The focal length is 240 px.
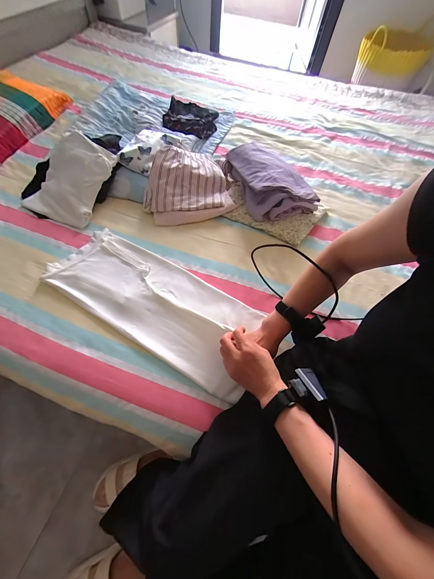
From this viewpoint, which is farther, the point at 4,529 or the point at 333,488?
the point at 4,529

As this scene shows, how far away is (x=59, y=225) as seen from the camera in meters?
0.682

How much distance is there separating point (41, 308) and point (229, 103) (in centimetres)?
111.9

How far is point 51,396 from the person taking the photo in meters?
0.496

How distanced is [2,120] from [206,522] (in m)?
1.267

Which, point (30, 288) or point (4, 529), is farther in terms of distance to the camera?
point (4, 529)

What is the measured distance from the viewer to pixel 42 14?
1.174 m

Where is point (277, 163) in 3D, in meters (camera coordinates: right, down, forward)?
(0.184, -0.385, 0.721)

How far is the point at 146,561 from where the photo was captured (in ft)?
1.174

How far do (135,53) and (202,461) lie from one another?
5.774 feet

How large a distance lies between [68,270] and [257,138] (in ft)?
2.838

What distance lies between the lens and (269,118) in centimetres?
102.4

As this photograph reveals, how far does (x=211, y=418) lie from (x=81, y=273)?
1.497 feet

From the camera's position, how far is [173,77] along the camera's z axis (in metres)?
1.160

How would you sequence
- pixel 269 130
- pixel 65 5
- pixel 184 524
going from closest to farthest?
pixel 184 524, pixel 269 130, pixel 65 5

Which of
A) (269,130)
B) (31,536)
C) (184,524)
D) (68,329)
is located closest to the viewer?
(184,524)

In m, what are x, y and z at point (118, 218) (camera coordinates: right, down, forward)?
(-0.298, -0.215, 0.711)

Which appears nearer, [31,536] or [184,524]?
[184,524]

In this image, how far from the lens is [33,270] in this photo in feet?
1.939

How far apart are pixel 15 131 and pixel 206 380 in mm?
1075

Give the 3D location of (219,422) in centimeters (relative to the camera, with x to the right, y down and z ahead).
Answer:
(0.5, 23.9, 42.1)

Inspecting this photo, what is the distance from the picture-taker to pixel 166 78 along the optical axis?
1.135 meters

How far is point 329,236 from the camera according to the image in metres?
0.708
